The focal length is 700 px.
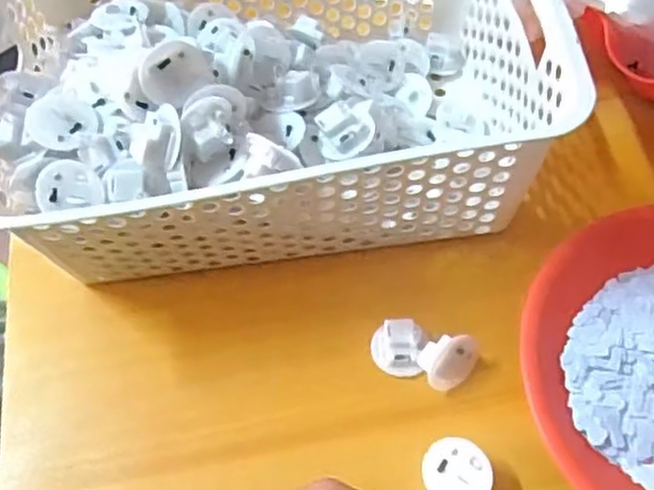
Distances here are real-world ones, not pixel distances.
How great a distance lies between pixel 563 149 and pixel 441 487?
9.06 inches

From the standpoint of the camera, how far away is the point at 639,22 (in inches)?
15.61

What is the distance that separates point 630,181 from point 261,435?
0.272 meters

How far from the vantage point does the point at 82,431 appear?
373 mm

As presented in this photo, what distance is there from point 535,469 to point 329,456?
0.343 ft

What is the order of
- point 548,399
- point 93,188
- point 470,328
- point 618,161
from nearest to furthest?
point 93,188
point 548,399
point 470,328
point 618,161

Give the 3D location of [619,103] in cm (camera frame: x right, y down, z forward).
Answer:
(19.3, -9.4, 46.4)

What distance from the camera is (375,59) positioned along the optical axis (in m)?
0.456

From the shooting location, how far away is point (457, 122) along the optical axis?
0.439 m

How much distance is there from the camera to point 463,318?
1.321ft

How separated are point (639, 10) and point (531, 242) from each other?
14.4cm

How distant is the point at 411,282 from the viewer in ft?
1.365

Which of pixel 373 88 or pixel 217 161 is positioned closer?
pixel 217 161

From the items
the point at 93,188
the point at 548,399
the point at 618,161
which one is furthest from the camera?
the point at 618,161

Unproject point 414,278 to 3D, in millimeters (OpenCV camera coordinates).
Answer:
(52, 20, 417)

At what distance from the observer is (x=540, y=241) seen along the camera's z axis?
41.8cm

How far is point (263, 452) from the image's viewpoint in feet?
1.235

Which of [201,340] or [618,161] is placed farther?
[618,161]

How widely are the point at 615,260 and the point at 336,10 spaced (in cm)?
24.4

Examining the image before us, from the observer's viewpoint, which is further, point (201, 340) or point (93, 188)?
point (201, 340)

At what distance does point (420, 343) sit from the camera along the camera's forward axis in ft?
1.248

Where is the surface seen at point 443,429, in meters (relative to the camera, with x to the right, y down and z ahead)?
(0.061, 0.097, 0.374)

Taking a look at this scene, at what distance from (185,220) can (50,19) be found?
188 mm
